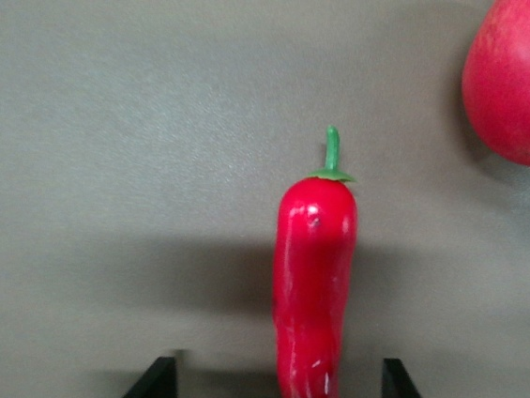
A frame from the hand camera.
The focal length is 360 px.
the red chili pepper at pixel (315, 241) sideways correction - right: 15 millimeters
Gripper-view vertical move to the red chili pepper - up
